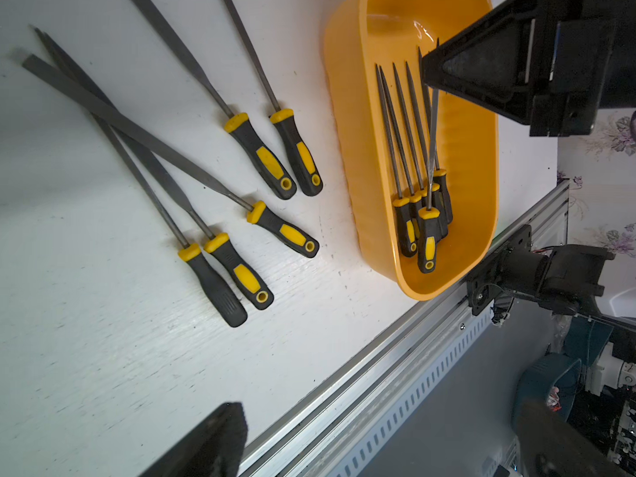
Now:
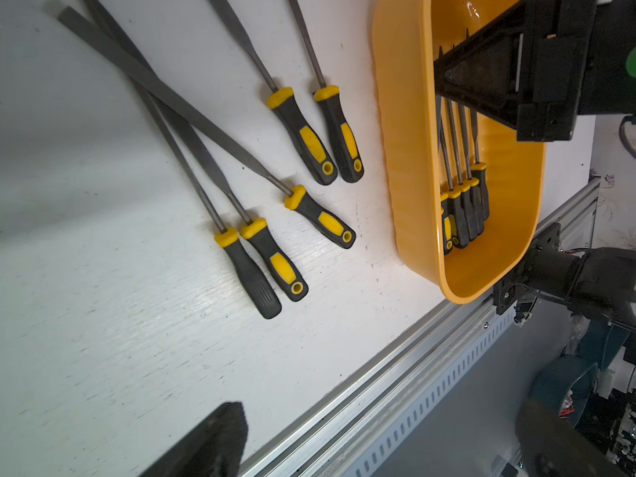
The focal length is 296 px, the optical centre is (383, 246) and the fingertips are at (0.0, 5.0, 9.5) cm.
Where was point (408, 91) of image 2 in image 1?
[359, 102]
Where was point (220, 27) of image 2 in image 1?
[177, 64]
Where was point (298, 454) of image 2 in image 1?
[275, 460]
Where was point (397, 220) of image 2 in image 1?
[359, 223]
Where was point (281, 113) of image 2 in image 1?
[237, 136]
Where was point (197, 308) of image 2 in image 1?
[165, 320]
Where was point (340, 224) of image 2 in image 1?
[302, 235]
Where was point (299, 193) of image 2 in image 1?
[259, 208]
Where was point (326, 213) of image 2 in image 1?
[287, 225]
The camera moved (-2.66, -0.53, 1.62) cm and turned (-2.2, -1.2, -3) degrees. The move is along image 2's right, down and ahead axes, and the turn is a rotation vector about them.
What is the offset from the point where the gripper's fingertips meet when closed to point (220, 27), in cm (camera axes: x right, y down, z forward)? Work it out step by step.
In image 1: (177, 64)
Lens distortion: small
Without the rotation = (177, 64) rotated by (2.2, 1.2, 3) degrees = (191, 40)
Shift in x = 191 - 220 = -29 px
Pixels from centre = 191 - 383 = -192 px
Depth = (focal length * move right - pixels from centre * move ahead) / shift = (296 * (-2.66) - (-192) * 1.62) / (-29) = (-787.36 - (-311.04)) / (-29) = -476.32 / (-29) = 16.4 cm
Right of the camera ~ -9.0 cm
Down from the camera ~ -11.4 cm
From the fingertips = (right, down, depth) - fingertips = (-9.0, -11.4, 16.4) - (0.0, 5.0, 9.5) = (-9.0, -16.4, 6.9) cm
Between the fingers? no
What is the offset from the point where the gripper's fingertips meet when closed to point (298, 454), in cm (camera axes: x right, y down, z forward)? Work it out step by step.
In image 1: (275, 460)
Lens distortion: small
Without the rotation = (275, 460) rotated by (2.2, 1.2, 3) degrees = (274, 436)
Shift in x = 274 - 298 = -24 px
Pixels from centre = 274 - 383 = -109 px
Depth = (focal length * move right - pixels from centre * move ahead) / shift = (296 * (-2.66) - (-109) * 1.62) / (-24) = (-787.36 - (-176.58)) / (-24) = -610.78 / (-24) = 25.4 cm
Right of the camera ~ -7.4 cm
Down from the camera ~ 16.7 cm
From the fingertips = (right, down, depth) - fingertips = (-7.4, 16.7, 25.4) - (0.0, 5.0, 9.5) = (-7.4, 11.7, 15.9) cm
Between the fingers? no
